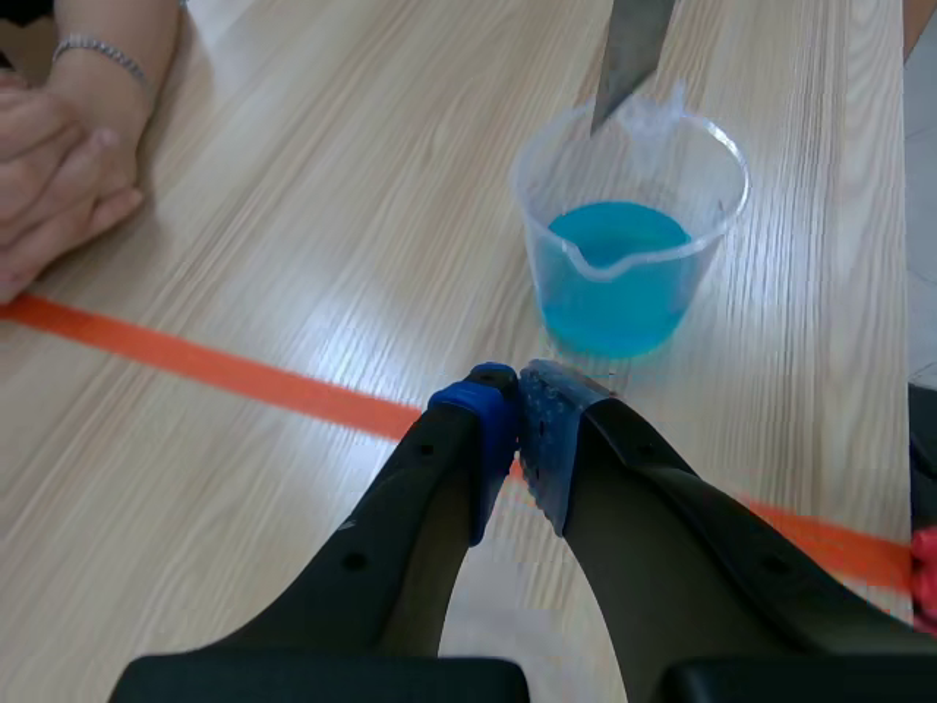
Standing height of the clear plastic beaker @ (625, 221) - 0.084m.
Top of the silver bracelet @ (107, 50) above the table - 0.058m.
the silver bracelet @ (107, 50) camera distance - 0.404m.
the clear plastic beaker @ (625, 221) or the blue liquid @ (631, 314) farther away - The clear plastic beaker.
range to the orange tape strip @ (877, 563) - 0.224m.
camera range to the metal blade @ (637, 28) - 0.172m.
